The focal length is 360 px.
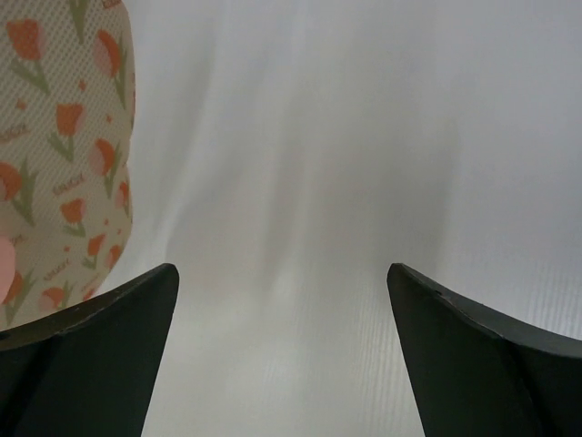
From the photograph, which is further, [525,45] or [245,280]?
[245,280]

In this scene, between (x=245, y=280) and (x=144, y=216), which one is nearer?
(x=245, y=280)

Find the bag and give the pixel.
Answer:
[64, 146]

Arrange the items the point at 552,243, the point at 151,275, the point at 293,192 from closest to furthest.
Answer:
the point at 151,275, the point at 552,243, the point at 293,192

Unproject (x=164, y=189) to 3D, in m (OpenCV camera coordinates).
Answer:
(-0.154, -0.039, 0.433)

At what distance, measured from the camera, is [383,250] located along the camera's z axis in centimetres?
30.9

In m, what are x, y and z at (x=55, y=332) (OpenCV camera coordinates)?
(-0.052, 0.024, 0.077)

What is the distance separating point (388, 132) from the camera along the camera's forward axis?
319 millimetres

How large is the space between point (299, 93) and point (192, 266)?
22.0 centimetres

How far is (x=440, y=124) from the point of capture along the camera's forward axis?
0.300 metres

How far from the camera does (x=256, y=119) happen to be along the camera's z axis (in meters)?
0.384

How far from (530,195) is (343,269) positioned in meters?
0.158

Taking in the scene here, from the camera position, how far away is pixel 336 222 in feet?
1.087

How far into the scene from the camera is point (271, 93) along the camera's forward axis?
37.9 cm

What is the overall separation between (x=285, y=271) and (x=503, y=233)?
0.620ft

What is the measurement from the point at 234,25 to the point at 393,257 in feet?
1.056

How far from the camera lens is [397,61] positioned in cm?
32.3

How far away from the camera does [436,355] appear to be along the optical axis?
103mm
